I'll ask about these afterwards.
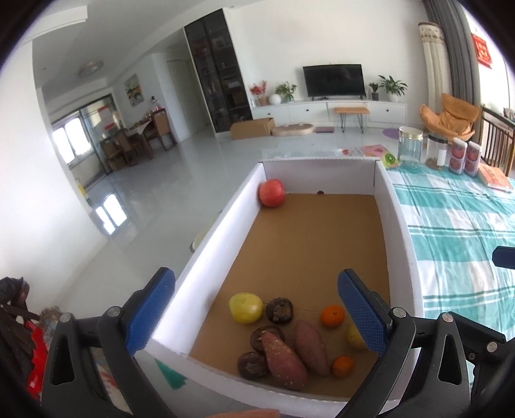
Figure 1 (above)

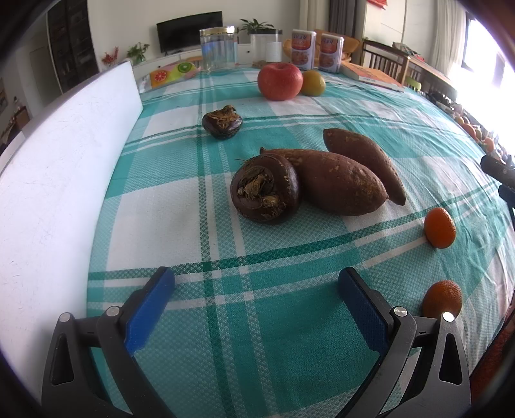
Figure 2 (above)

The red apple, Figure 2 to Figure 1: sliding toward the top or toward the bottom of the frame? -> toward the bottom
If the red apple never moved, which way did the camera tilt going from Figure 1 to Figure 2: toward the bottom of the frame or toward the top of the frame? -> toward the bottom of the frame
